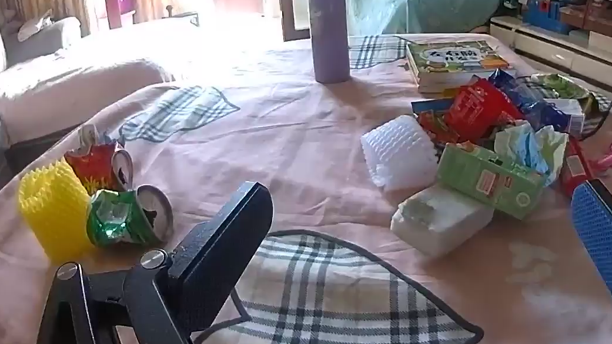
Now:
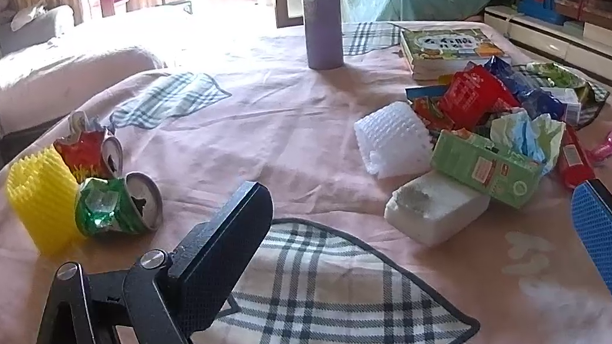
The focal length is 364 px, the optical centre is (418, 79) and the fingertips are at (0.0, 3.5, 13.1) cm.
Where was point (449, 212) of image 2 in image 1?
[454, 223]
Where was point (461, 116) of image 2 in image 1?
[466, 129]
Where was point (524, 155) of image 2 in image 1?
[527, 167]
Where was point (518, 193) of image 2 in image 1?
[522, 204]
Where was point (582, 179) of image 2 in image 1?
[582, 181]
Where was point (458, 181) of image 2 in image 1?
[462, 194]
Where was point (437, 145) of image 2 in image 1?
[442, 158]
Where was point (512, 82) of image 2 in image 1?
[516, 94]
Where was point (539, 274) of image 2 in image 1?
[542, 282]
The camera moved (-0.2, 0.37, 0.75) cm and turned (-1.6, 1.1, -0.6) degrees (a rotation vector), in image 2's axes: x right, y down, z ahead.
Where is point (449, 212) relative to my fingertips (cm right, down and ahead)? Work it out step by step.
Same point in image 1: (454, 223)
Lens distortion: small
With the camera's turn undone = (454, 223) rotated by (1.6, -1.1, 0.6) degrees = (445, 211)
Parallax in x = 445 - 449 = -4 px, too small to triangulate
Depth ≈ 24.7 cm
Right of the camera ≈ 2.2 cm
Down from the camera ≈ 9.5 cm
From the fingertips = (right, down, depth) - fingertips = (2.2, 9.5, 24.7) - (0.0, 3.5, 13.1) = (2.2, 6.0, 11.6) cm
Between the fingers? no
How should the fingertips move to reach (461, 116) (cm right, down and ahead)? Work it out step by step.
Same point in image 1: (466, 129)
Lens distortion: small
With the camera's turn undone = (466, 129) rotated by (1.6, -1.1, 0.6) degrees = (458, 119)
Parallax in x = 458 - 461 = -3 px, too small to triangulate
Depth ≈ 34.5 cm
Right of the camera = (x - centre x) * depth / focal length = (461 - 418) * 34.5 / 364 = 4.1 cm
Down from the camera = (y - centre y) * depth / focal length = (116 - 79) * 34.5 / 364 = 3.5 cm
From the fingertips = (right, down, depth) - fingertips = (4.1, 3.5, 34.5) - (0.0, 3.5, 13.1) = (4.1, 0.0, 21.4) cm
Between the fingers? no
